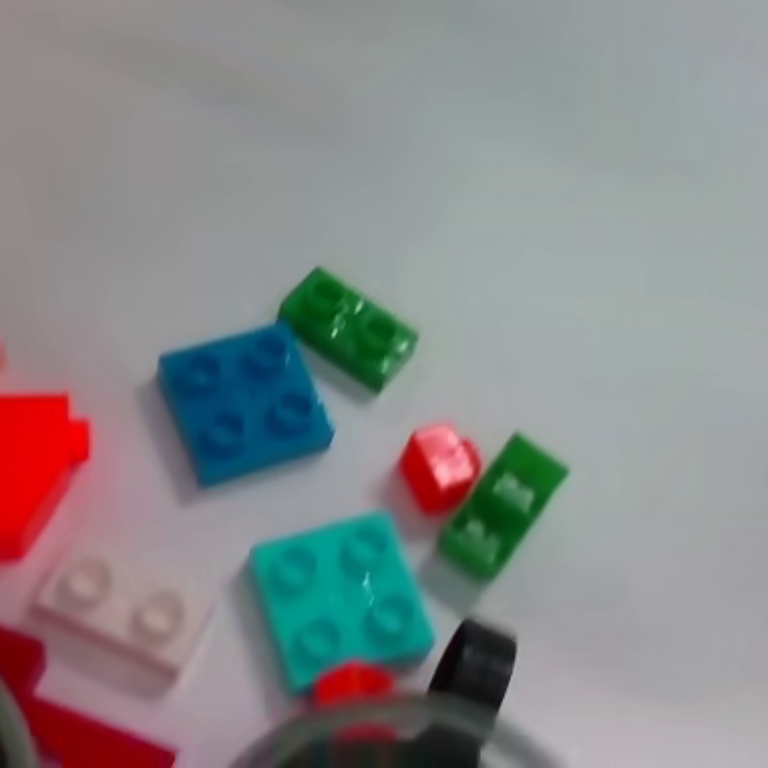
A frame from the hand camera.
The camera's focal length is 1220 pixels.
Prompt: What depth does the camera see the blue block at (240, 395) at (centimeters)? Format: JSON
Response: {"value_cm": 27.2}

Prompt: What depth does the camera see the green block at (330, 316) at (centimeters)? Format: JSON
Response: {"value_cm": 28.9}

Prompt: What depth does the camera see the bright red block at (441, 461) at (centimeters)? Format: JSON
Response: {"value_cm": 27.0}

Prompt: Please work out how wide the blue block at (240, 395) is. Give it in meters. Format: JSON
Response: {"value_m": 0.031}

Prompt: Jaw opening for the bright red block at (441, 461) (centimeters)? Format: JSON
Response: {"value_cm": 1.7}

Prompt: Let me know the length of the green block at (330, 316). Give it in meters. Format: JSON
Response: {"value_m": 0.032}

